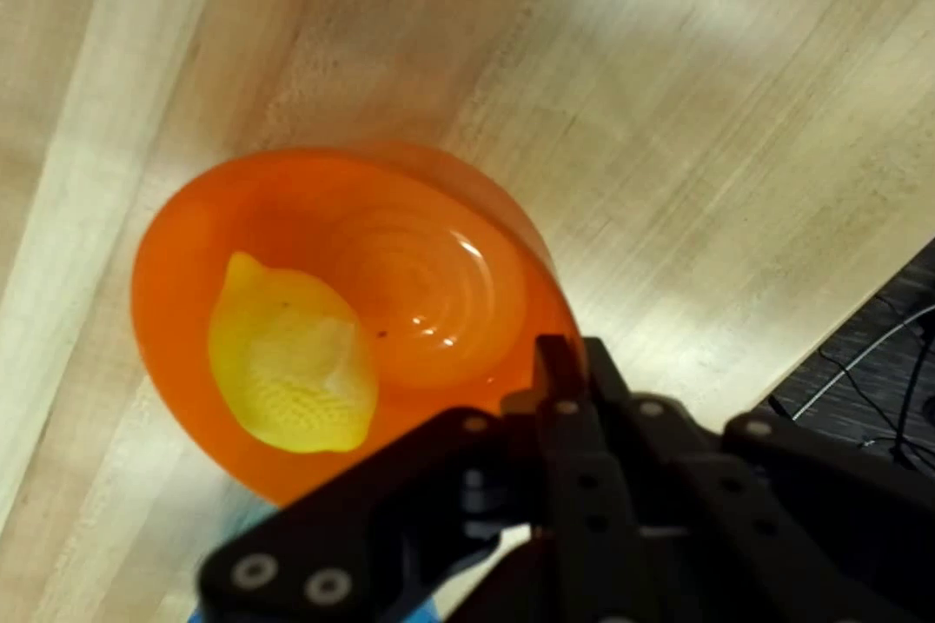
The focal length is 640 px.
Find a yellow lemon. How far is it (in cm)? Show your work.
Pixel: (295, 376)
Endpoints: (209, 333), (377, 388)
Span in the image = √((377 - 209)² + (388 - 333)²) = 177 px
True span ≈ 5.5 cm
Depth = focal length · true span / span in the image = 640 · 5.5 / 177 = 19.9 cm
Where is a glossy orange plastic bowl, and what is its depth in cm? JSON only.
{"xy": [375, 226], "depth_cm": 20.9}
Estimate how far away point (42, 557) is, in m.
0.298
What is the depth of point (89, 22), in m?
0.190
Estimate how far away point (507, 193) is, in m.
0.224
